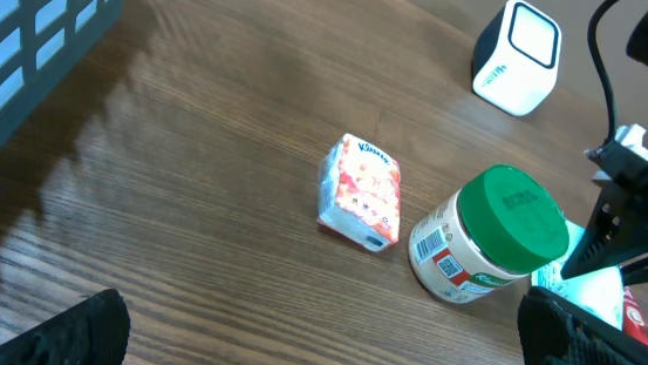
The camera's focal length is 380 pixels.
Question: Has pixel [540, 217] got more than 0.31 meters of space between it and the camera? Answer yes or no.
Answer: No.

